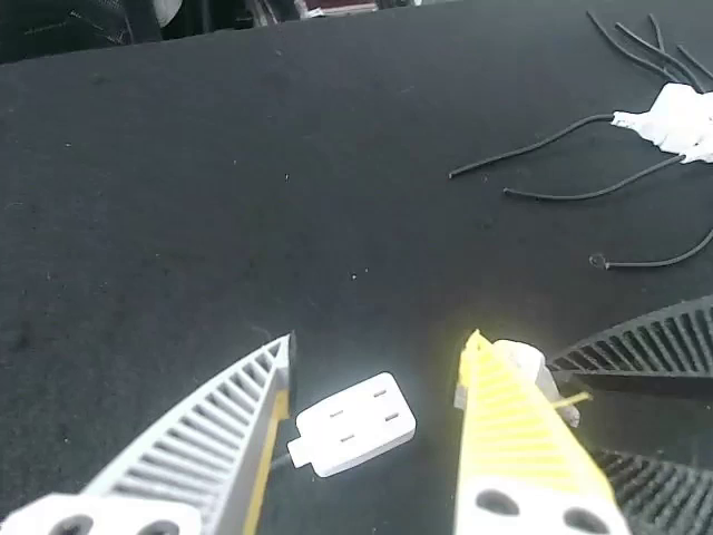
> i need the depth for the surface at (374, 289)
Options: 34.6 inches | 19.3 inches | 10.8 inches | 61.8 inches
10.8 inches
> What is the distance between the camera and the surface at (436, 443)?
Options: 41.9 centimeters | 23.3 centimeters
23.3 centimeters
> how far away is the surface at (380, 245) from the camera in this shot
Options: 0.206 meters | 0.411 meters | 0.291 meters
0.291 meters
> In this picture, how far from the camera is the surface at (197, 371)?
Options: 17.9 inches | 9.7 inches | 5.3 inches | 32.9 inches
9.7 inches
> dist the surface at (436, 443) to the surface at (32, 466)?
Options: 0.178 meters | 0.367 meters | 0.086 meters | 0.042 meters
0.178 meters
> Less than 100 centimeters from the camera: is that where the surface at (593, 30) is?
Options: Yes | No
Yes
